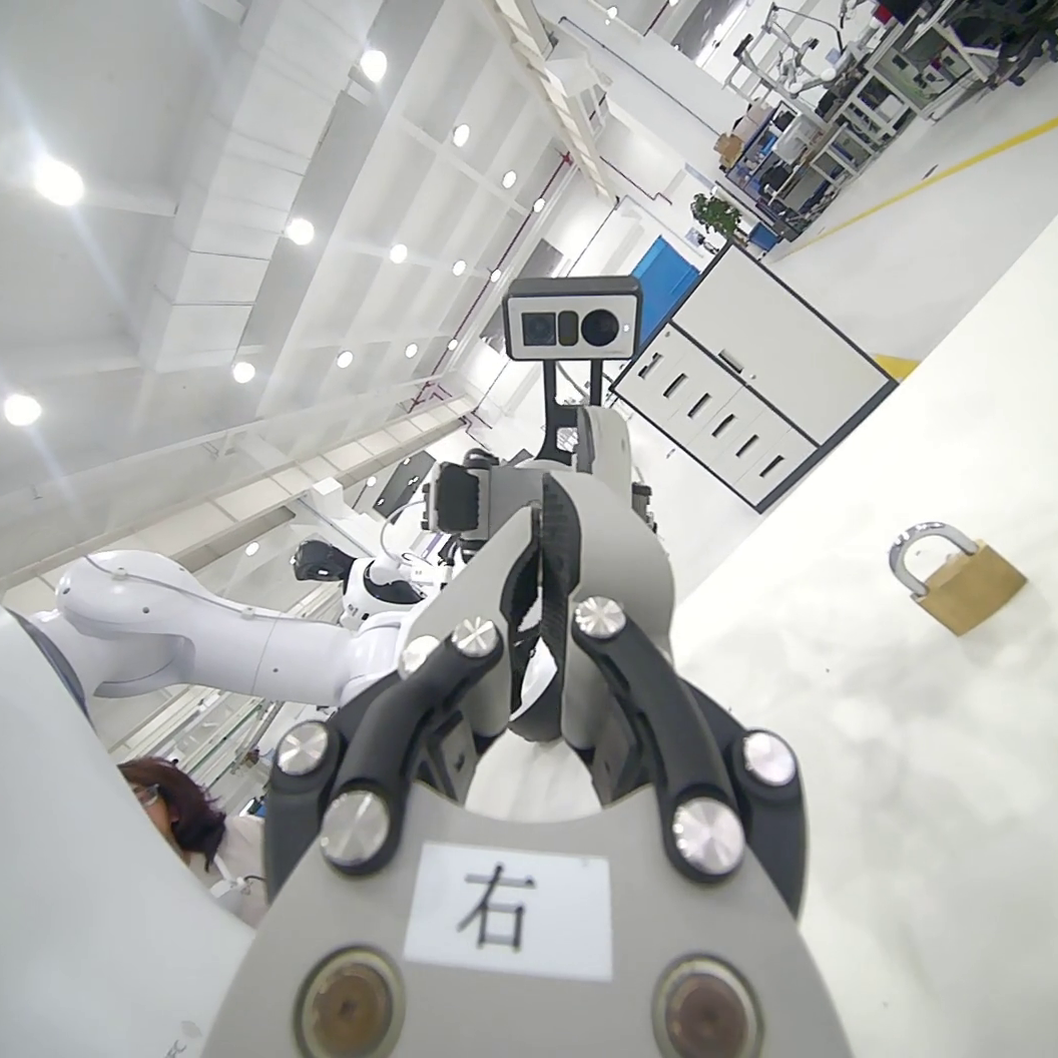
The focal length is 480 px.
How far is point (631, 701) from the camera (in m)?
0.077
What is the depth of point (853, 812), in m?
0.229
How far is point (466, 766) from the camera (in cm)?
8.6
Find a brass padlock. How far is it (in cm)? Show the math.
Location: (977, 582)
Edge pixels: (904, 533), (996, 611)
Span in pixels = sqrt((996 - 904)^2 + (611 - 533)^2) = 121 px
Actual span: about 6.1 cm
Depth = focal length * actual span / span in pixels = 480 * 6.1 / 121 = 24.2 cm
